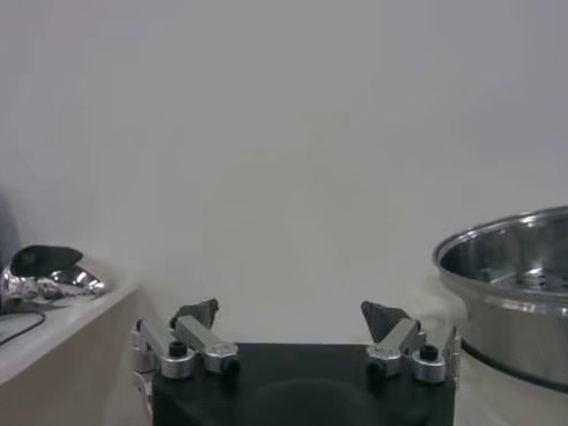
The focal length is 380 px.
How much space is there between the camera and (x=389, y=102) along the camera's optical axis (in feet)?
2.185

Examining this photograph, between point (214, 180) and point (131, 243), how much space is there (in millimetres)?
211

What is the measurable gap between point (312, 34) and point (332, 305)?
49.0 cm

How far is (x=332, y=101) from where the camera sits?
2.213ft

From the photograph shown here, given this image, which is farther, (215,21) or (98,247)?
(98,247)

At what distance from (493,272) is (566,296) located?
0.237 meters

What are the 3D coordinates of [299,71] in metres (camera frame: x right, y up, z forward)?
(0.026, 0.250, 0.673)

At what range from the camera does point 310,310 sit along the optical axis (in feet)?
2.379

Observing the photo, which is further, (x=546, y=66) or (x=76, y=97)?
(x=76, y=97)

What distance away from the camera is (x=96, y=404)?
791 mm

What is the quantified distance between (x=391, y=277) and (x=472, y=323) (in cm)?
37.2

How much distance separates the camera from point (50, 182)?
0.739 metres

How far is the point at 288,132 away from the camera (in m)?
0.688

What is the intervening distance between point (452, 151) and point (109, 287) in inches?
26.16

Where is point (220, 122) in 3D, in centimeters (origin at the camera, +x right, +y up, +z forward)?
(-11.7, 16.6, 69.6)

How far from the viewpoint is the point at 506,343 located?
301 mm

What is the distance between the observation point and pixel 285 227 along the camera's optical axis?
0.710 m

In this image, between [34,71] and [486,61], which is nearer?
[486,61]

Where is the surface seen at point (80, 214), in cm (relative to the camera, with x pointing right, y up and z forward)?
(-40.2, -0.3, 74.2)

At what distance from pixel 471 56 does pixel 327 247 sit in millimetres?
409

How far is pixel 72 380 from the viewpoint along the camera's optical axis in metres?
0.789
